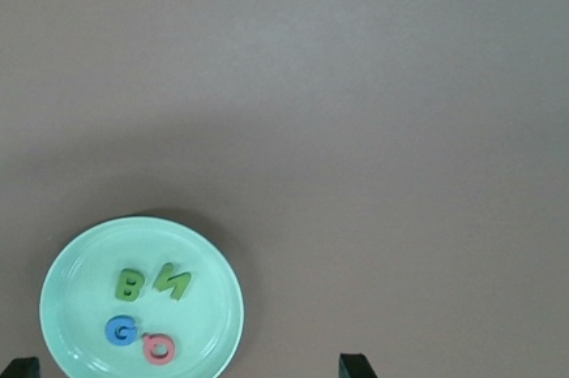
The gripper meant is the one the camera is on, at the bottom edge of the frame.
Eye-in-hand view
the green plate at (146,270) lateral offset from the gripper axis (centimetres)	left 6.3
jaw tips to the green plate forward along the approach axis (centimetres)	33.8
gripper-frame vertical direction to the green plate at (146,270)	down
